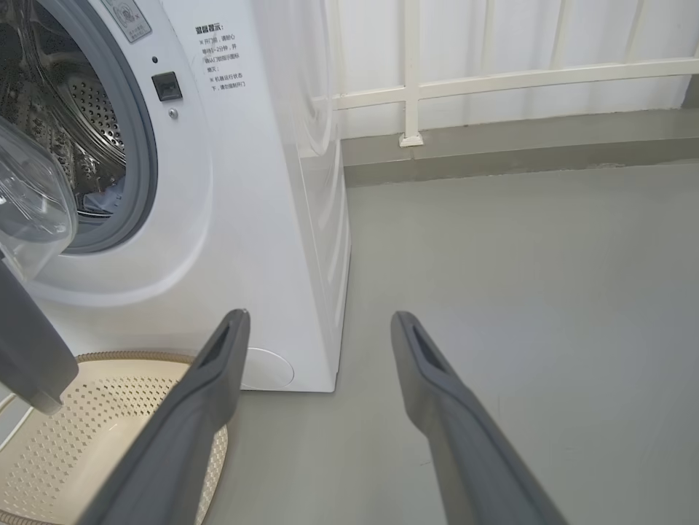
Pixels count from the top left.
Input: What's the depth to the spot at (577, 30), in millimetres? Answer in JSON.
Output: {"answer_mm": 920}
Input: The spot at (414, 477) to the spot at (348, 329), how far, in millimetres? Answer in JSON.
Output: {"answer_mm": 255}
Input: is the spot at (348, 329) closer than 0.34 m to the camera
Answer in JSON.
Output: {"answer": false}
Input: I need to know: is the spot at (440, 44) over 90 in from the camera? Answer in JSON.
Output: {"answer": false}
